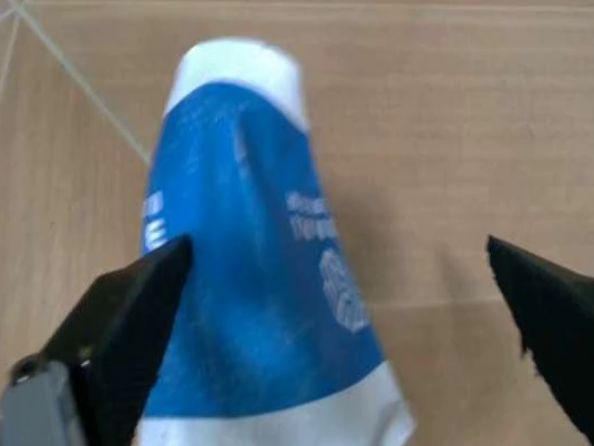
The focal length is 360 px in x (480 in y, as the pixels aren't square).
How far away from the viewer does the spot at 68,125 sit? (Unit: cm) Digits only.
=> 19.5
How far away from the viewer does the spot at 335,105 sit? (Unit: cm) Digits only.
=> 20.6
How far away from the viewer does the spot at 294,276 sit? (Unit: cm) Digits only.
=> 12.2
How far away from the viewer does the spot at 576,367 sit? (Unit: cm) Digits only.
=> 8.5
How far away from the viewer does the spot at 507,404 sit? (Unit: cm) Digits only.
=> 16.1
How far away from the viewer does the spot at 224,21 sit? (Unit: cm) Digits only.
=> 22.1
